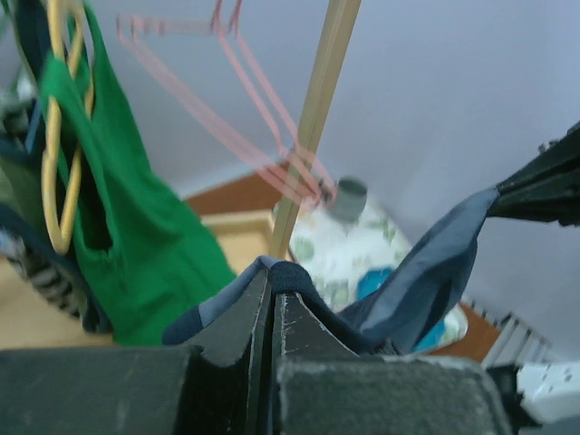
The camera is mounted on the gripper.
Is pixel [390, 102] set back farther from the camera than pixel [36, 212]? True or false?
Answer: True
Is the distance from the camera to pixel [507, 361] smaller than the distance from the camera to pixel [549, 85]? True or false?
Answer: False
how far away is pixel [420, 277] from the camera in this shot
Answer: 25.5 centimeters, roughly.
